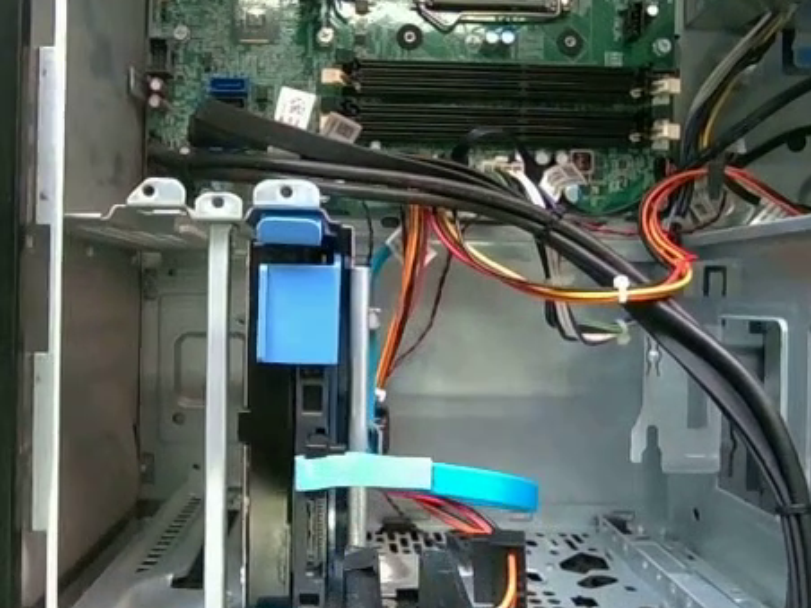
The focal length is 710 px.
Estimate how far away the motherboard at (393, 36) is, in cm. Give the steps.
Physical size ≈ 24.4 cm
Endpoints: (149, 36), (673, 36)
Apparent size = 673 - 149 = 524 px
Distance from the camera = focal length · physical size / apparent size = 710 · 24.4 / 524 = 33.1 cm
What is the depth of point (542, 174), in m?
0.319
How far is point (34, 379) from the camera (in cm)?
17.5
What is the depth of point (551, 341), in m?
0.345
